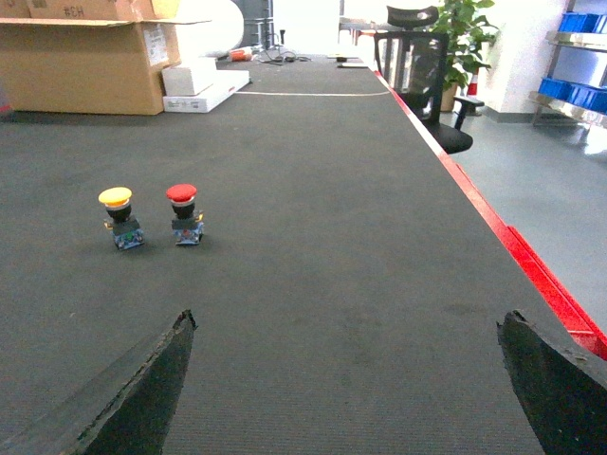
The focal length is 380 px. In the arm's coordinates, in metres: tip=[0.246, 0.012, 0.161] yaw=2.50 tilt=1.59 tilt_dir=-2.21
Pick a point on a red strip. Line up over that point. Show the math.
Red strip: at (580, 326)
Going straight down, the gripper lands: below the picture
Offset right in the picture: about 0.280 m
Offset up in the picture: about 0.234 m
Picture right, in the arm's axes = (cos(yaw), sin(yaw)) = (cos(2.50), sin(2.50)) = (-0.801, 0.598)
Picture up, in the arm's axes = (-sin(yaw), cos(yaw)) = (-0.598, -0.801)
Move = offset right * picture right + offset up * picture up = 0.280 * (-0.801, 0.598) + 0.234 * (-0.598, -0.801) = (-0.364, -0.020) m
Goal = tip + move = (0.246, 0.012) + (-0.364, -0.020) = (-0.118, -0.008) m
Distance to move = sqrt((-0.364)^2 + (-0.020)^2) = 0.365 m
Lined up before the move (within 0.02 m)? 0.365 >= 0.02, so no
